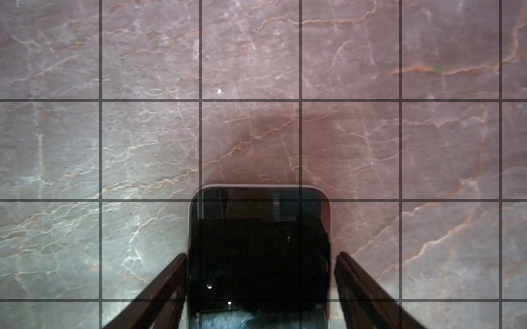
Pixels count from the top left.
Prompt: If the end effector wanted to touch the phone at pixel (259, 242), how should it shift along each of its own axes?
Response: Right: 0.1 cm, up: 1.4 cm and forward: 0.1 cm.

